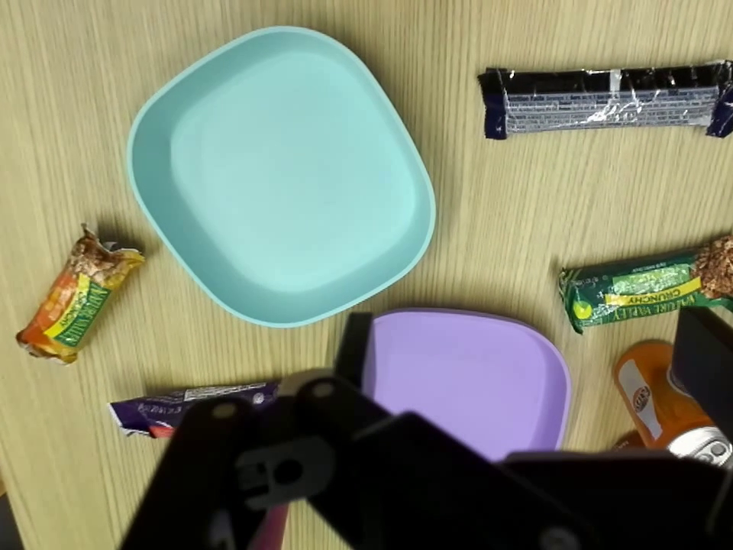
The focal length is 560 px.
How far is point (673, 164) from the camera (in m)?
0.383
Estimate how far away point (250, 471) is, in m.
0.101
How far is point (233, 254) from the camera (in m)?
0.421
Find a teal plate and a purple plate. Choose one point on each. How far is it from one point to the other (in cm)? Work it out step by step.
Teal plate: pixel (281, 184), depth ≈ 40.0 cm
Purple plate: pixel (467, 369), depth ≈ 45.2 cm
Difference in the image plane ≈ 19.8 cm
Depth difference = 45.2 − 40.0 = 5.2 cm
Total distance = √(difference in the image plane² + depth difference²) = √(19.8² + 5.2²) = 20.5 cm
